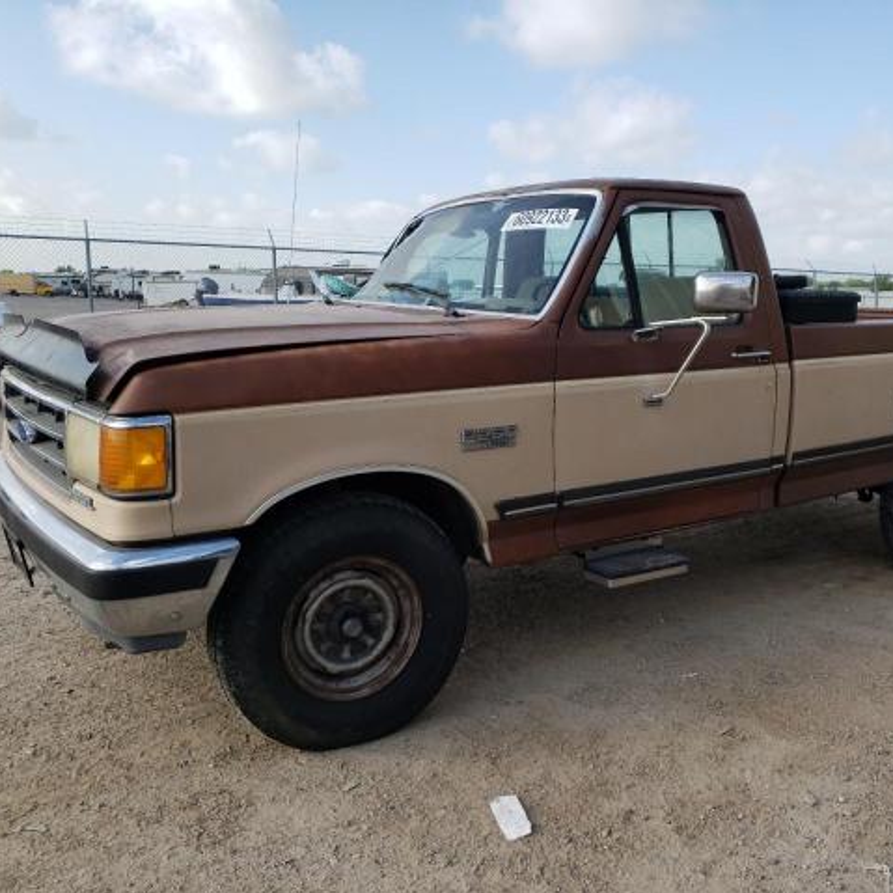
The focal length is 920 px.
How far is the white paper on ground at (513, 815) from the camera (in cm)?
292.6
